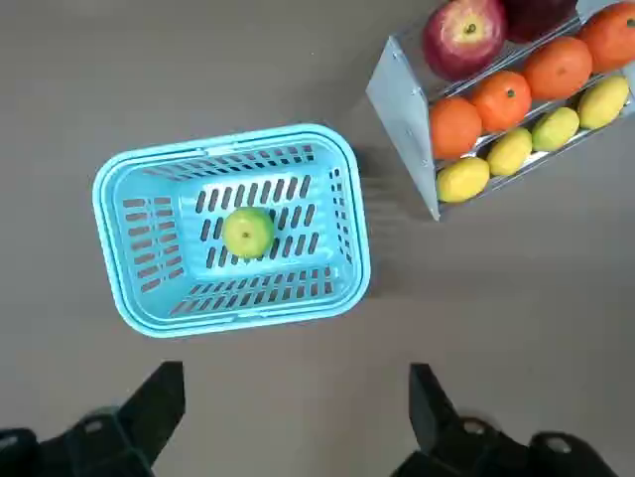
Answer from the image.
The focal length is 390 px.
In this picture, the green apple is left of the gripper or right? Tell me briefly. Left.
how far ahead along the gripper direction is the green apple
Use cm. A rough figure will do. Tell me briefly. Around 42 cm to go.
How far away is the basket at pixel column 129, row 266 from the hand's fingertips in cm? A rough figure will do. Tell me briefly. Close to 41 cm.
